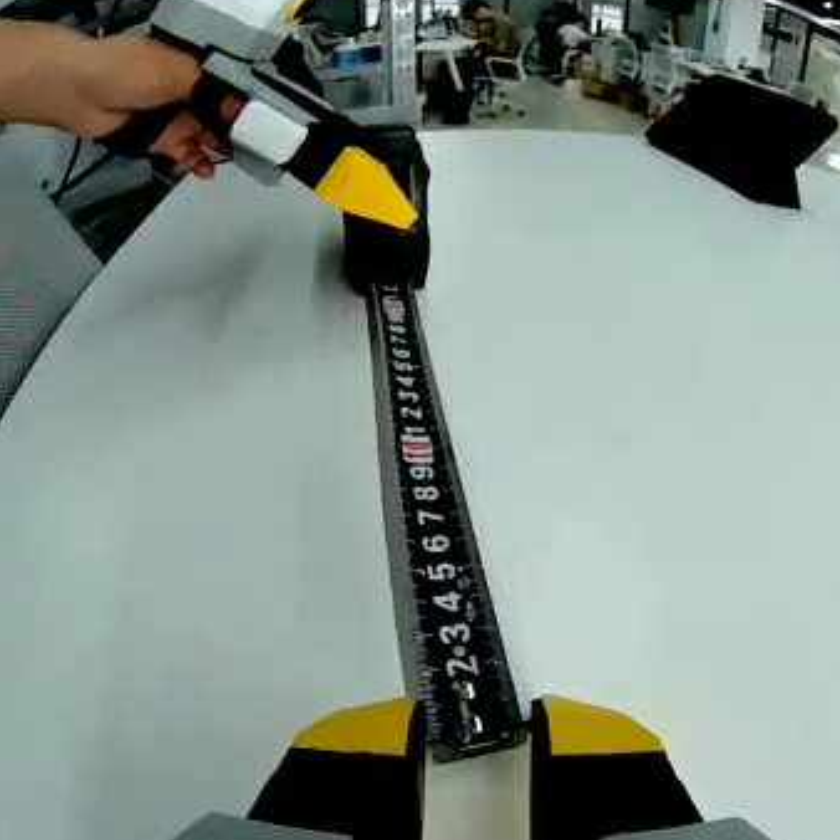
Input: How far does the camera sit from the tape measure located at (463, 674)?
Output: I'd say 11.9 centimeters.
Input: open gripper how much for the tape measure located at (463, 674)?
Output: The tape measure located at (463, 674): about 2.5 centimeters.
